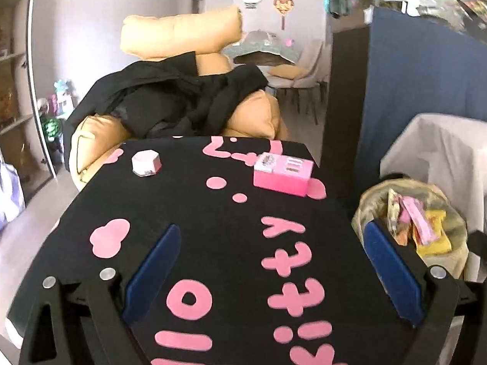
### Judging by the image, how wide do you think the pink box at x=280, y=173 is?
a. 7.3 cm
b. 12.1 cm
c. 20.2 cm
a

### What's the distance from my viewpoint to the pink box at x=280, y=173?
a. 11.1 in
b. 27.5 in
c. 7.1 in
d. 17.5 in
d

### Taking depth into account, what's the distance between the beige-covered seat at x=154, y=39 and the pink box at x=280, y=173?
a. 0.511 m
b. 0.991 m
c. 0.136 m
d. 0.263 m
b

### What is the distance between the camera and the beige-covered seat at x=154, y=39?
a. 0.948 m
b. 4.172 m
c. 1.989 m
a

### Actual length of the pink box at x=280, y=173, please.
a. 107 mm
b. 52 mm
a

